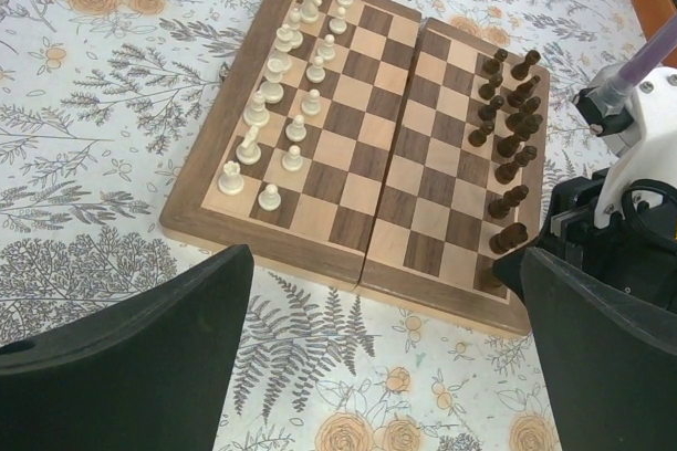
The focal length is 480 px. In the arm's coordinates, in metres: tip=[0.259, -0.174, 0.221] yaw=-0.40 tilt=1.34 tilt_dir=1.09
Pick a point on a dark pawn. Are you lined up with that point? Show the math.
Dark pawn: pixel (502, 205)
Spot straight below the gripper: (295, 355)
Gap right in the picture ≈ 0.153 m
Gap up in the picture ≈ 0.121 m
Picture right, in the arm's axes = (cos(yaw), sin(yaw)) = (cos(-0.40), sin(-0.40)) = (0.921, -0.389)
Picture up, in the arm's axes = (-sin(yaw), cos(yaw)) = (0.389, 0.921)
Move = gap right × picture right + gap up × picture up = 0.153 × (0.921, -0.389) + 0.121 × (0.389, 0.921) = (0.188, 0.052) m
Goal = tip + move = (0.259, -0.174) + (0.188, 0.052) = (0.447, -0.122) m
Length of the move = √(0.188² + 0.052²) = 0.195 m
Lined up (within 0.02 m)? 0.195 ≥ 0.02, so no
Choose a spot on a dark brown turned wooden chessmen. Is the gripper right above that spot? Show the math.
Dark brown turned wooden chessmen: pixel (506, 171)
Spot straight below the gripper: (295, 355)
Gap right in the picture ≈ 0.161 m
Gap up in the picture ≈ 0.155 m
Picture right, in the arm's axes = (cos(yaw), sin(yaw)) = (cos(-0.40), sin(-0.40)) = (0.921, -0.389)
Picture up, in the arm's axes = (-sin(yaw), cos(yaw)) = (0.389, 0.921)
Move = gap right × picture right + gap up × picture up = 0.161 × (0.921, -0.389) + 0.155 × (0.389, 0.921) = (0.209, 0.080) m
Goal = tip + move = (0.259, -0.174) + (0.209, 0.080) = (0.468, -0.094) m
Length of the move = √(0.209² + 0.080²) = 0.224 m
Lined up (within 0.02 m)? 0.224 ≥ 0.02, so no
